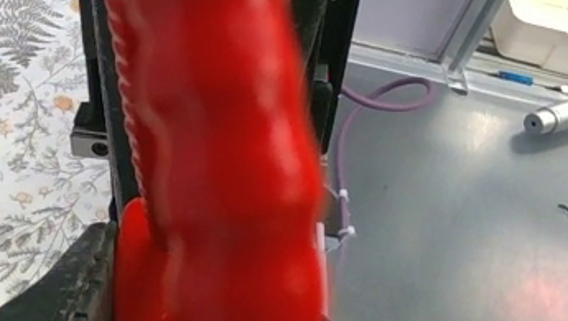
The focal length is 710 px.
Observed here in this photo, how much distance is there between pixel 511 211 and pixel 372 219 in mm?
156

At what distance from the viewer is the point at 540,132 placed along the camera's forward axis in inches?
33.11

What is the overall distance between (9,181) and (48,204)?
0.139ft

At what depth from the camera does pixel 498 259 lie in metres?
0.693

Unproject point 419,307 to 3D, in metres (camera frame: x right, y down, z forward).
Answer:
(0.111, 0.124, 0.625)

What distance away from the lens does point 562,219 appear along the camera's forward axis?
76.2 cm

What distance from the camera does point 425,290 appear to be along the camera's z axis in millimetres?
640

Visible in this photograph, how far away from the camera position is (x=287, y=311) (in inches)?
2.47

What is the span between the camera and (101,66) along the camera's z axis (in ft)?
0.552

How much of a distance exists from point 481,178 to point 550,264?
0.360 feet

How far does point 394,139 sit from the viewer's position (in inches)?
30.60

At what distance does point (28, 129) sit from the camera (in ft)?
2.091

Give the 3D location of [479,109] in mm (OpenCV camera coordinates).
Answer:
(221, -59, 862)

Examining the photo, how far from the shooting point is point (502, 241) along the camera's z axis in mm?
715

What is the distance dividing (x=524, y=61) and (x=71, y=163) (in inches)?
24.14

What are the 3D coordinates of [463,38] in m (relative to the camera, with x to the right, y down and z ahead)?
(0.207, -0.145, 0.877)

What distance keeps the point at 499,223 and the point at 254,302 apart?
0.703 m

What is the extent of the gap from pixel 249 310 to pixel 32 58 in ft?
2.316
